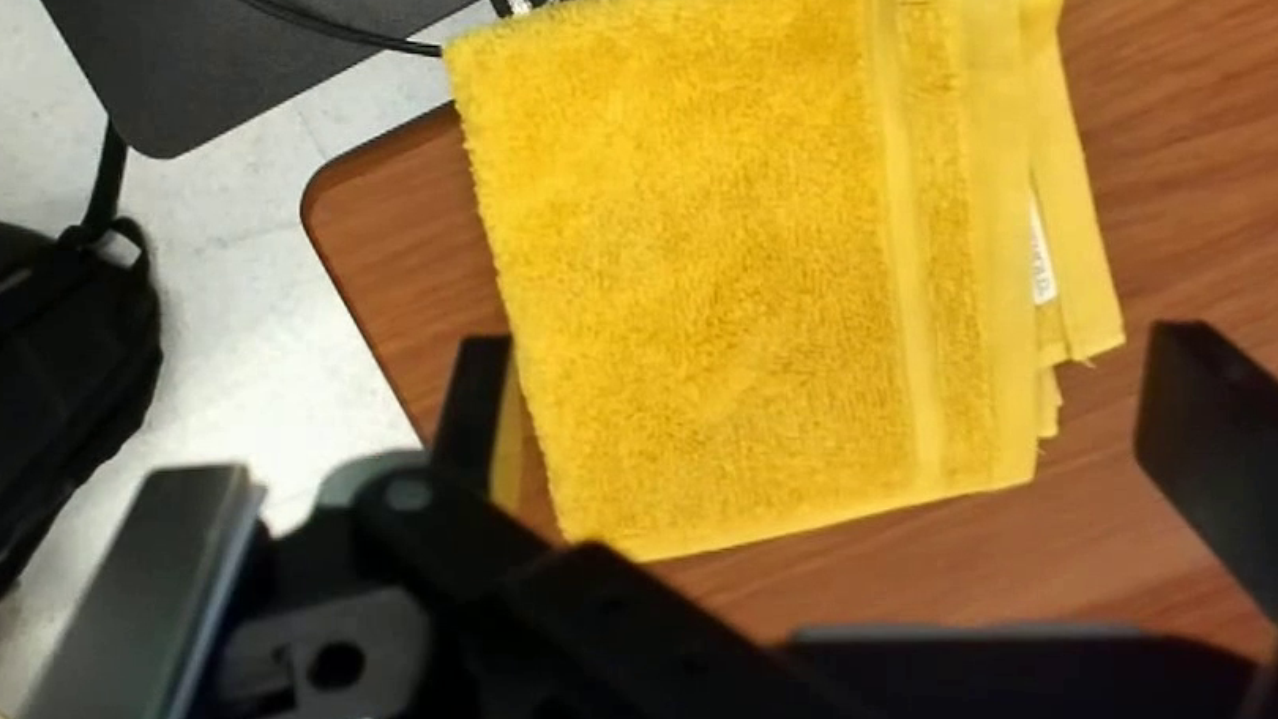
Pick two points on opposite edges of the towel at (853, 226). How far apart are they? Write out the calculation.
True span ≈ 17.2 cm
Edges: (502, 302), (1088, 176)
Span in the image = sqrt((1088 - 502)^2 + (302 - 176)^2) = 599 px
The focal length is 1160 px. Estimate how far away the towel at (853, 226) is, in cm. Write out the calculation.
Distance from the camera = focal length * true span / span in the image = 1160 * 17.2 / 599 = 33.3 cm
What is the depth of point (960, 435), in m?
0.34
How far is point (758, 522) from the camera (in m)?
0.35
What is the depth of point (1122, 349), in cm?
36.7
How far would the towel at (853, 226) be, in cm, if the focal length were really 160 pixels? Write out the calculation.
Distance from the camera = focal length * true span / span in the image = 160 * 17.2 / 599 = 4.6 cm
